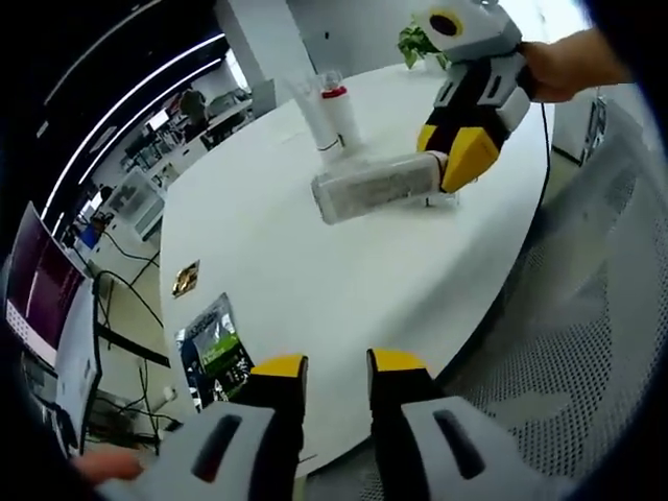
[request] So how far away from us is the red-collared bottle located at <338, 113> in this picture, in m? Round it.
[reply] 0.33
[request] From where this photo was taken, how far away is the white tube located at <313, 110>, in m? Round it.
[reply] 0.31
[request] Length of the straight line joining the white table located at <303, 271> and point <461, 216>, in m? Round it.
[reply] 0.21
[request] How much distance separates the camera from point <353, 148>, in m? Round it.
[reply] 0.39
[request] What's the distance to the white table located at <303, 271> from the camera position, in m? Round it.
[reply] 0.26
